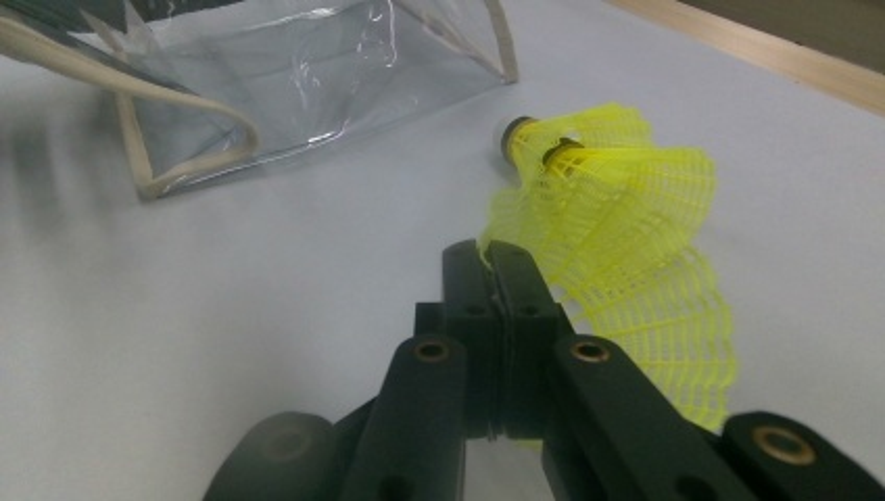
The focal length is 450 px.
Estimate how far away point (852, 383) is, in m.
0.163
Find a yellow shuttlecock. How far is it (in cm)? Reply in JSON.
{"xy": [604, 213], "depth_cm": 17.7}
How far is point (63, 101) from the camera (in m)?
0.321
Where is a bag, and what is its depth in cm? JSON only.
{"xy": [249, 80], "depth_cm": 32.8}
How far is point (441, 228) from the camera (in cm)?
22.3
